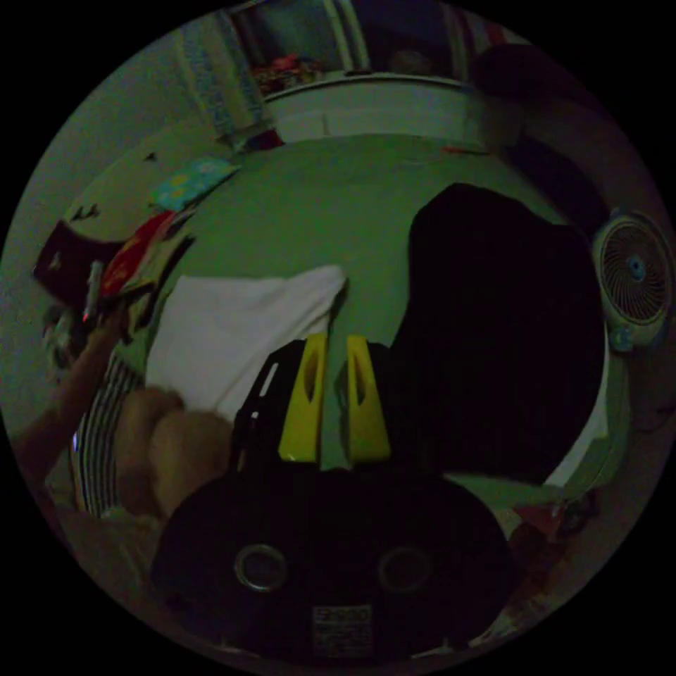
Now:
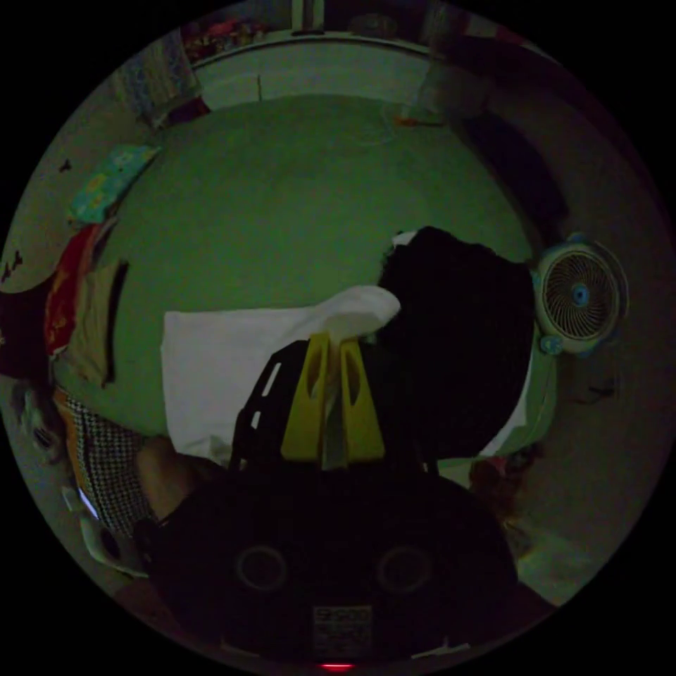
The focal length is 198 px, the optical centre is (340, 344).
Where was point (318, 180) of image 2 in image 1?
[370, 183]
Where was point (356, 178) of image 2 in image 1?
[404, 182]
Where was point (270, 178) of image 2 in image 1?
[329, 182]
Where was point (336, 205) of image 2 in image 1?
[384, 196]
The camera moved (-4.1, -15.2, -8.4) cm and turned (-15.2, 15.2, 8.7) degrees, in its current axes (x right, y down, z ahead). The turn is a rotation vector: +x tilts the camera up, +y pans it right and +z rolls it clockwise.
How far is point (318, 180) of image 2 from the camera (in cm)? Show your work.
In image 1: (370, 183)
Lens distortion: too large to triangulate
Estimated depth: about 40.0 cm
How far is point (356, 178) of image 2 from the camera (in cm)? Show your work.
In image 1: (404, 182)
Lens distortion: too large to triangulate
Estimated depth: about 40.5 cm
